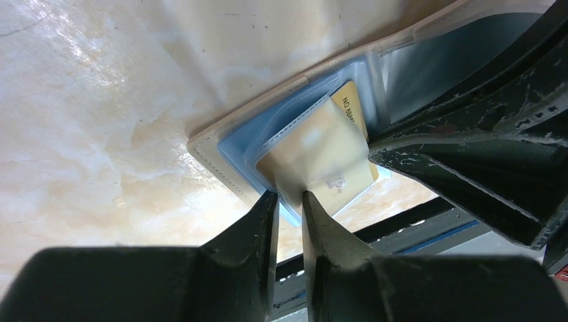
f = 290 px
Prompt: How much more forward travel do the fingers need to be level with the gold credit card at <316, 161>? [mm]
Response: Around 7 mm to go.

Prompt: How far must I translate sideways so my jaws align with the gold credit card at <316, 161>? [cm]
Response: 1.3 cm to the right, approximately.

